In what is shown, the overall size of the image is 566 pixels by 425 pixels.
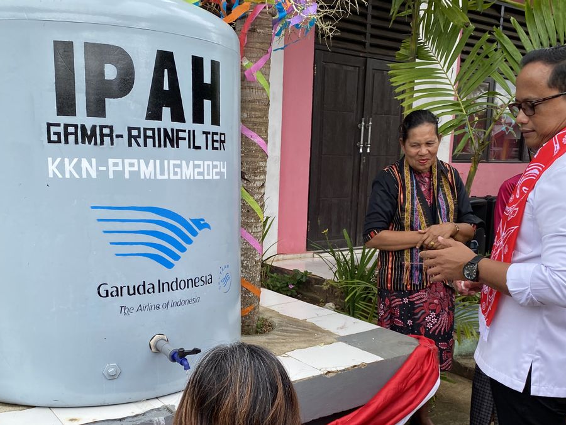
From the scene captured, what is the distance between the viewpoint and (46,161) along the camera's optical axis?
5.01 ft

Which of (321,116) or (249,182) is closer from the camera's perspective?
(249,182)

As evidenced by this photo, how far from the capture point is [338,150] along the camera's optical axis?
6.32m

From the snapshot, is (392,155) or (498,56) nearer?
(498,56)

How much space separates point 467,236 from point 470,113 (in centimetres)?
151

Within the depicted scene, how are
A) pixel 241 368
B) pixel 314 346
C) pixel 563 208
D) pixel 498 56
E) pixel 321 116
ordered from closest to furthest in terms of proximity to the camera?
pixel 241 368 → pixel 563 208 → pixel 314 346 → pixel 498 56 → pixel 321 116

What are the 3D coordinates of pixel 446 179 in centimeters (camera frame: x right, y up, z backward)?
(86, 17, -279)

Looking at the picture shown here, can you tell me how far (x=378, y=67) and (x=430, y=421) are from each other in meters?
4.60

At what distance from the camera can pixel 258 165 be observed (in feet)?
9.04

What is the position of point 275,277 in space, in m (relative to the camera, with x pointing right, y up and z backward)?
(-0.08, -0.63, -5.06)

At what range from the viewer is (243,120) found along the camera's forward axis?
270 centimetres

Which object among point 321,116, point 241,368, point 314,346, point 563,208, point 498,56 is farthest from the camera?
point 321,116

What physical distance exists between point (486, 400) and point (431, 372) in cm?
27

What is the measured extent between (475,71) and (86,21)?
12.3 ft

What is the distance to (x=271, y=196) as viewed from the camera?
217 inches

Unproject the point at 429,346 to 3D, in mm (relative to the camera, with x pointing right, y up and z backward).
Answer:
(713, -652, -2584)

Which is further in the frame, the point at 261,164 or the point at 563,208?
the point at 261,164

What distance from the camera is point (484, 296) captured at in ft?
6.31

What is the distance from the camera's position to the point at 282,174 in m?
5.72

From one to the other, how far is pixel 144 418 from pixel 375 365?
107cm

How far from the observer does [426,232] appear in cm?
258

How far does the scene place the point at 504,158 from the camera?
28.6 feet

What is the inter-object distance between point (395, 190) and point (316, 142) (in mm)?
3467
